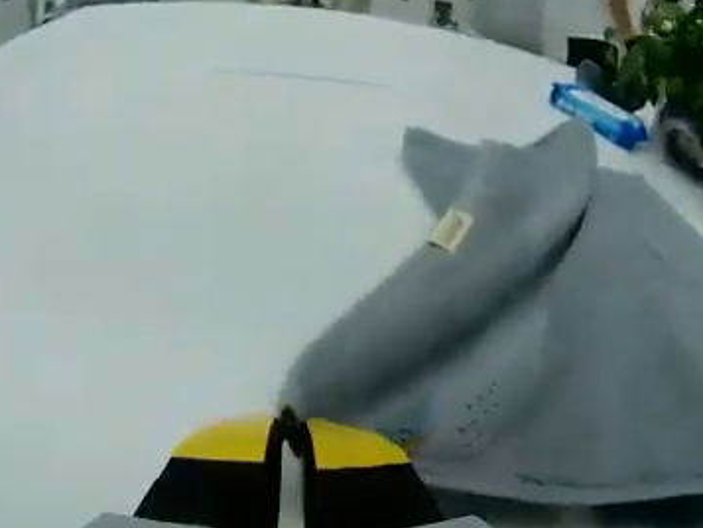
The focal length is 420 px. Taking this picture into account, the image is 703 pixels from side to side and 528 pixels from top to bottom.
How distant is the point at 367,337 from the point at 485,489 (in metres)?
0.07

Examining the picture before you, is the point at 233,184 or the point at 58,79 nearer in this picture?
the point at 233,184

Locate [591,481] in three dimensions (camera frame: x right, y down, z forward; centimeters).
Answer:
(9.0, 7.8, 11.8)

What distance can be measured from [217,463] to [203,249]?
139 mm

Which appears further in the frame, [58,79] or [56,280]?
[58,79]

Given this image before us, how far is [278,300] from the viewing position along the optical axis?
0.610 ft

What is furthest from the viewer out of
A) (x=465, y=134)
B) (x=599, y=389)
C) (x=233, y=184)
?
(x=465, y=134)

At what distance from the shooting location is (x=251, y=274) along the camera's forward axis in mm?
194

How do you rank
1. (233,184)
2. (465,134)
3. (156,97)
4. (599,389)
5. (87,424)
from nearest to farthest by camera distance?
(87,424)
(599,389)
(233,184)
(156,97)
(465,134)

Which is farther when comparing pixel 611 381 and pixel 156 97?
pixel 156 97

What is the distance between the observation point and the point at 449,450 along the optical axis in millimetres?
125

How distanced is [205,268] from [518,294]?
14.6cm

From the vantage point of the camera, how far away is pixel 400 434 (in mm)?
127

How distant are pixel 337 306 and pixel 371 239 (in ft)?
0.18

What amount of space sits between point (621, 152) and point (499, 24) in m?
2.03

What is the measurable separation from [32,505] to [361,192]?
0.24m

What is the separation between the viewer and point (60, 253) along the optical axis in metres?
0.18

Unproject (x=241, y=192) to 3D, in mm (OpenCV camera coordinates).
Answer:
(-66, -44, 244)

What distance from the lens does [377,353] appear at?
0.460 ft

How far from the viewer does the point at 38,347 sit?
0.446ft

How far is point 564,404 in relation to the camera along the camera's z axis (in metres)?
0.14

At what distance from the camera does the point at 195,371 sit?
15.0 cm

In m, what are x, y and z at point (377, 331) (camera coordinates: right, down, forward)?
(0.009, 0.024, 0.146)
